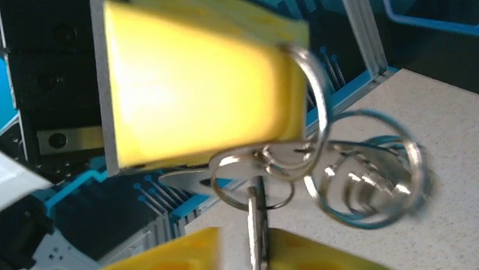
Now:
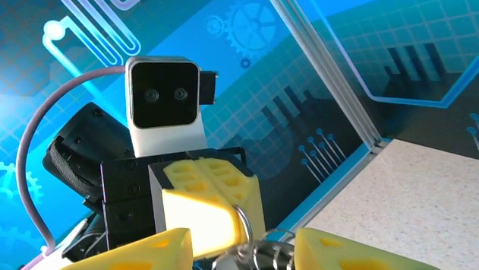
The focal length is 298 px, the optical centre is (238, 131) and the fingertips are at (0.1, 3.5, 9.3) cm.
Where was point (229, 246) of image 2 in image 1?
[253, 141]
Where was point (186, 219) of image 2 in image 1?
[156, 71]
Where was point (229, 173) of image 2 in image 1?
[251, 11]
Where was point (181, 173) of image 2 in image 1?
out of view
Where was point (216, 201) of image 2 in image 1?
[235, 33]
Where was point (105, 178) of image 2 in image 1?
out of view
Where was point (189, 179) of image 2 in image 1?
[169, 1]
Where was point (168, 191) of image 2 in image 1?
[117, 6]
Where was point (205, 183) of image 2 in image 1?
[204, 10]
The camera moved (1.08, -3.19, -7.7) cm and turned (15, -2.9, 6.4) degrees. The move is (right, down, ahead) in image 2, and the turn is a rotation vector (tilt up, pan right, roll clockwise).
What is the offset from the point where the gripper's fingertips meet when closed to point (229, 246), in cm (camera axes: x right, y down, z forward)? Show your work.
Same point in image 1: (253, 141)
Lens distortion: small
Without the rotation = (253, 141) rotated by (-15, 2.9, -6.4) degrees = (275, 219)
Parallax in x = 275 − 229 = 46 px
Pixels from centre = 275 − 238 = 37 px
Depth = (focal length × move right − pixels from centre × move ahead) / parallax = (298 × 1.08 − 37 × (-7.7)) / 46 = (321.84 − (-284.9)) / 46 = 606.74 / 46 = 13.2 cm
Right of the camera = (x − centre x) × depth / focal length = (229 − 238) × 13.2 / 298 = -0.4 cm
Down from the camera = (y − centre y) × depth / focal length = (246 − 131) × 13.2 / 298 = 5.1 cm
Offset = (right, down, depth) − fingertips = (-0.4, 5.1, 13.2) − (0.1, 3.5, 9.3) = (-0.5, 1.6, 3.9) cm
Would closing now pinch that exact spot? no
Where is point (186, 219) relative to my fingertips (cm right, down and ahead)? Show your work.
Same point in image 1: (156, 71)
Lens distortion: small
Without the rotation = (156, 71) rotated by (-15, 2.9, -6.4) degrees = (171, 158)
Parallax in y = 158 − 219 = -61 px
Pixels from centre = 158 − 131 = 27 px
Depth = (focal length × move down − pixels from centre × move ahead) / parallax = (298 × (-3.19) − 27 × (-7.7)) / (-61) = (-950.62 − (-207.9)) / (-61) = -742.72 / (-61) = 12.2 cm
Right of the camera = (x − centre x) × depth / focal length = (186 − 238) × 12.2 / 298 = -2.1 cm
Down from the camera = (y − centre y) × depth / focal length = (219 − 131) × 12.2 / 298 = 3.6 cm
Offset = (right, down, depth) − fingertips = (-2.1, 3.6, 12.2) − (0.1, 3.5, 9.3) = (-2.2, 0.1, 2.9) cm
Would closing now pinch that exact spot? no
